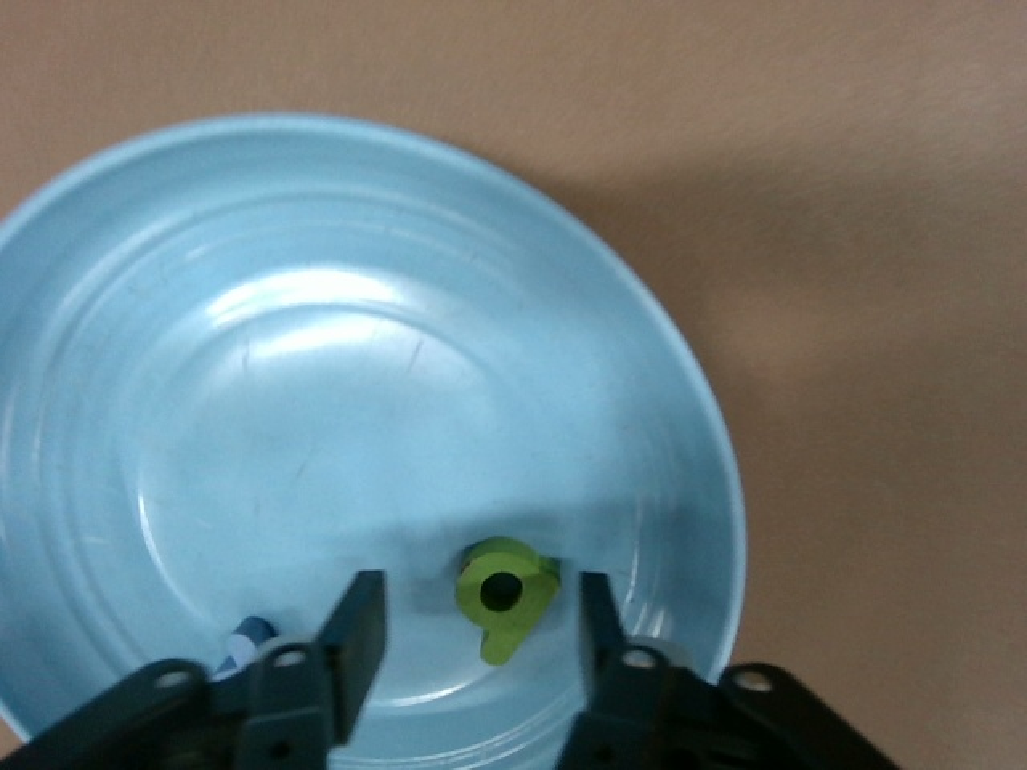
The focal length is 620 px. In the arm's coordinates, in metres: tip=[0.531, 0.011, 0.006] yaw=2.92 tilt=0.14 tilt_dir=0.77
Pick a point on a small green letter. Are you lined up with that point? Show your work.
Small green letter: pixel (506, 595)
Where the gripper would land: (479, 627)
Offset right in the picture ≈ 0.006 m
Offset up in the picture ≈ 0.009 m
Picture right, in the arm's axes = (cos(yaw), sin(yaw)) = (cos(2.92), sin(2.92)) = (-0.976, 0.220)
Picture up, in the arm's axes = (-sin(yaw), cos(yaw)) = (-0.220, -0.976)
Move = offset right · picture right + offset up · picture up = 0.006 · (-0.976, 0.220) + 0.009 · (-0.220, -0.976) = (-0.008, -0.007) m
New position = tip + move = (0.531, 0.011) + (-0.008, -0.007) = (0.523, 0.004) m
Distance to move = √((-0.008)² + (-0.007)²) = 0.011 m
Lined up (within 0.02 m)? 0.011 < 0.02, so yes
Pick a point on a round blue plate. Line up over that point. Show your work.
Round blue plate: pixel (323, 321)
Where the gripper would land: (479, 627)
Offset right in the picture ≈ -0.038 m
Offset up in the picture ≈ 0.081 m
Picture right, in the arm's axes = (cos(yaw), sin(yaw)) = (cos(2.92), sin(2.92)) = (-0.976, 0.220)
Picture up, in the arm's axes = (-sin(yaw), cos(yaw)) = (-0.220, -0.976)
Move = offset right · picture right + offset up · picture up = -0.038 · (-0.976, 0.220) + 0.081 · (-0.220, -0.976) = (0.019, -0.087) m
New position = tip + move = (0.531, 0.011) + (0.019, -0.087) = (0.550, -0.076) m
Distance to move = √(0.019² + (-0.087)²) = 0.089 m
Lined up before moving (within 0.02 m)? 0.089 ≥ 0.02, so no
